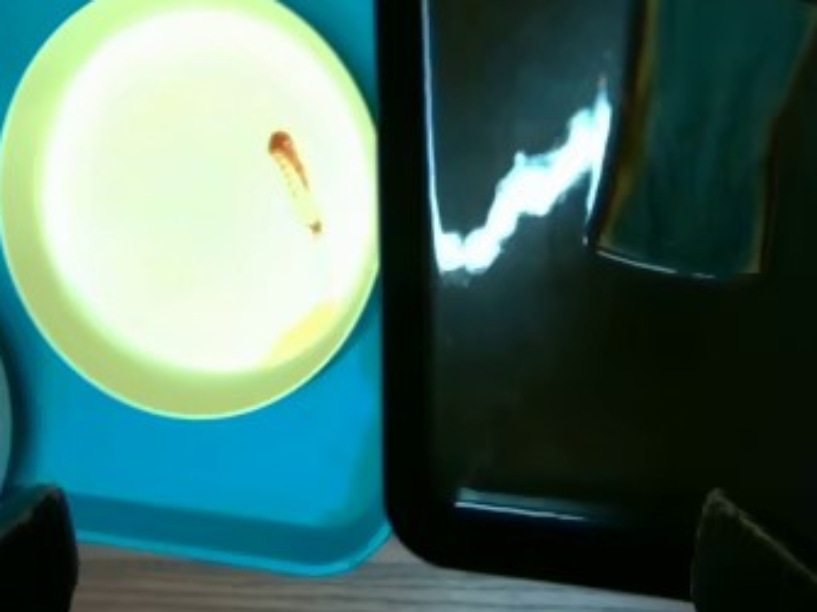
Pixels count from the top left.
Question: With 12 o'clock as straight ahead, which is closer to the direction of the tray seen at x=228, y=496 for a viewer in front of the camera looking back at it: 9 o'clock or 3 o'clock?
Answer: 3 o'clock

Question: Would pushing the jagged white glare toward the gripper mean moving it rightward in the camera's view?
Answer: no

